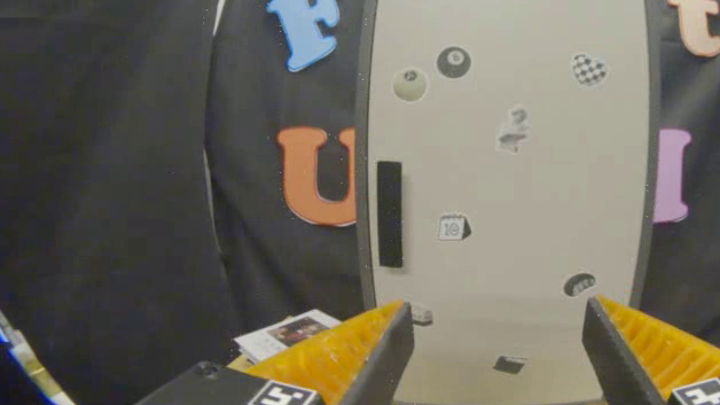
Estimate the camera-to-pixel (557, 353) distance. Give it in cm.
51.8 cm
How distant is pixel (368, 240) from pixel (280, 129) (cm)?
82.3 cm
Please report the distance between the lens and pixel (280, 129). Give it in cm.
125.7 cm
